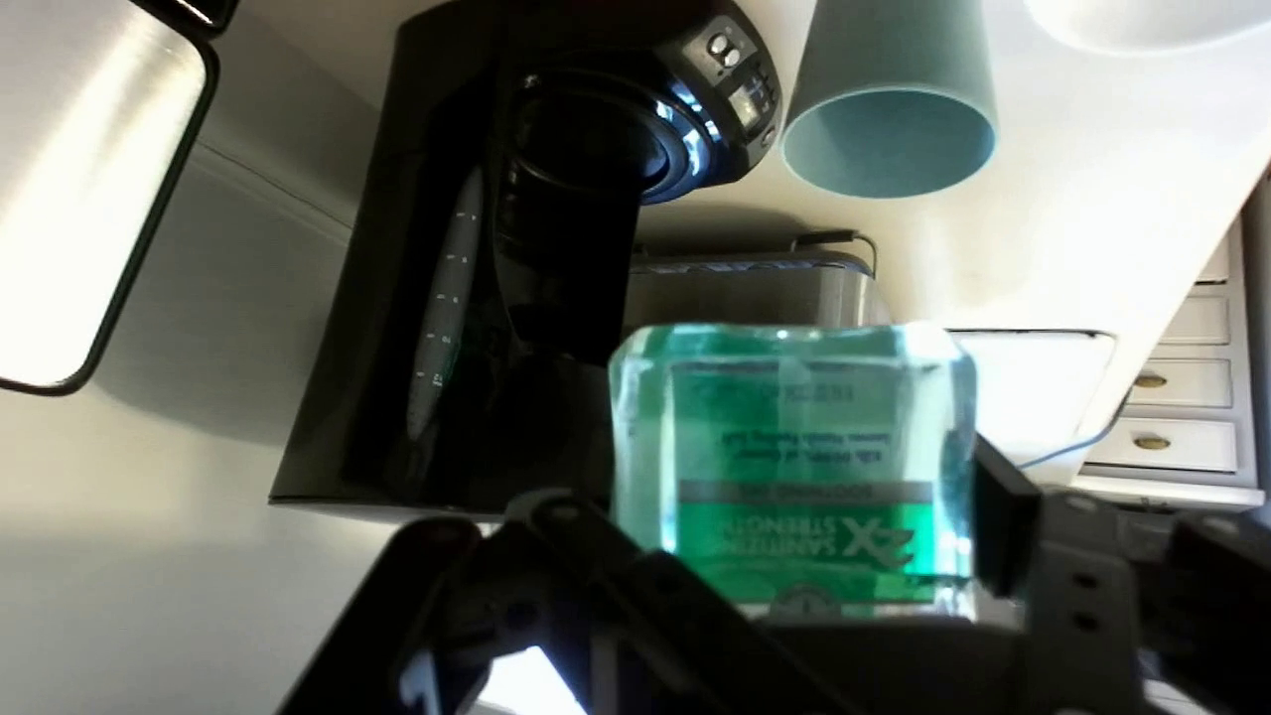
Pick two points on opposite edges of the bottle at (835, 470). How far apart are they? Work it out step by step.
Real size ≈ 6.6 cm
Endpoints: (616, 471), (971, 470)
Size in the image = √((971 - 616)² + (471 - 470)²) = 355 px
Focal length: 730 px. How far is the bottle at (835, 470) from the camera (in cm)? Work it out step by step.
Depth = focal length × real size / size in the image = 730 × 6.6 / 355 = 13.6 cm
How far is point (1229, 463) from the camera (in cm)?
168.7
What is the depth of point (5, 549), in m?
0.400
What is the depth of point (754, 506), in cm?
13.2
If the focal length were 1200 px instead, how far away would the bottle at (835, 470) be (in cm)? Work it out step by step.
Depth = focal length × real size / size in the image = 1200 × 6.6 / 355 = 22.3 cm
